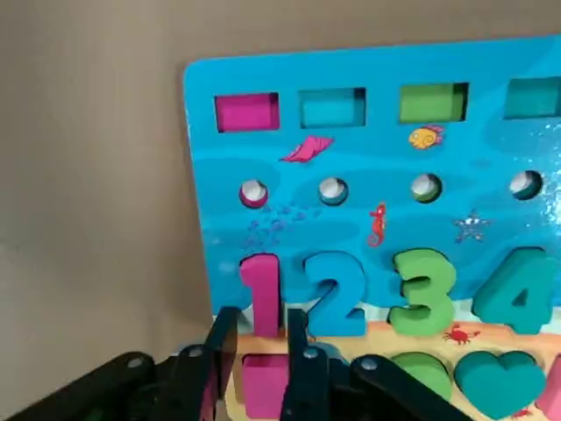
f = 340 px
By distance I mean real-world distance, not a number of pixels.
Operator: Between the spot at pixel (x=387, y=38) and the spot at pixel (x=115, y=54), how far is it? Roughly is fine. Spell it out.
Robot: Eleven centimetres.
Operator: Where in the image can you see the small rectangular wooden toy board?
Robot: (x=368, y=220)
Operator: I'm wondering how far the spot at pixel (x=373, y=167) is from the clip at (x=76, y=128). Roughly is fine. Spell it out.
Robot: No clip in view.
